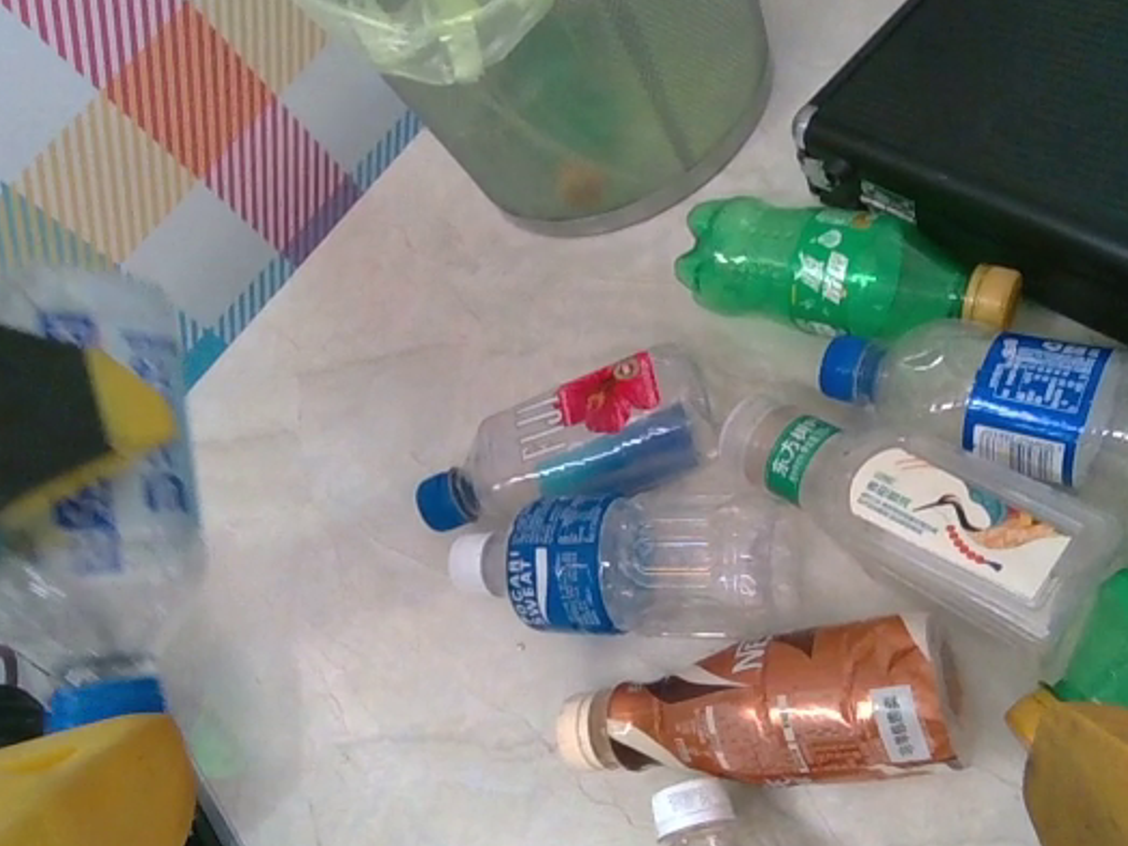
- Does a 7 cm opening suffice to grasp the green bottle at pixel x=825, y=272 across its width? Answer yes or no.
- Yes.
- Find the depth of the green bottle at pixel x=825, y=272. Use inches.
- That's 15.2 in.
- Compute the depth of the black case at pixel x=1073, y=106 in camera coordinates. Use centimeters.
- Roughly 36.2 cm from the viewpoint.
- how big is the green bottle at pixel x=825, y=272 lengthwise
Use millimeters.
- Looks like 158 mm.
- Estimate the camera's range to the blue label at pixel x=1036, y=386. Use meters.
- 0.320 m.
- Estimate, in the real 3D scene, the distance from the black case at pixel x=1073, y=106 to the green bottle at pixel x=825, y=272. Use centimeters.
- About 12.4 cm.
